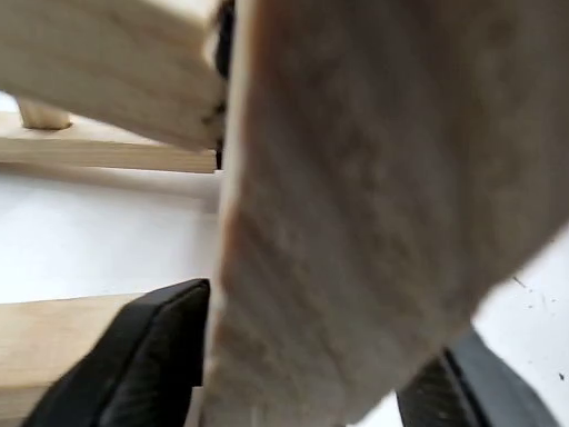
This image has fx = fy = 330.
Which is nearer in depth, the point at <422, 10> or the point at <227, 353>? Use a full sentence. Of the point at <422, 10> and the point at <227, 353>, the one in front from the camera's view is the point at <422, 10>.
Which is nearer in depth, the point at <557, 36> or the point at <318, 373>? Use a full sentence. Of the point at <557, 36> and the point at <318, 373>, the one in front from the camera's view is the point at <557, 36>.
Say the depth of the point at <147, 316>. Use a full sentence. The distance from the camera to the point at <147, 316> is 6.3 centimeters.
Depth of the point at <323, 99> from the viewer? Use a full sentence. The range from the camera to the point at <323, 99> is 4.1 centimeters.
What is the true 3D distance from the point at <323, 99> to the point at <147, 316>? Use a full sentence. The straight-line distance between the point at <323, 99> and the point at <147, 316> is 5.1 centimeters.
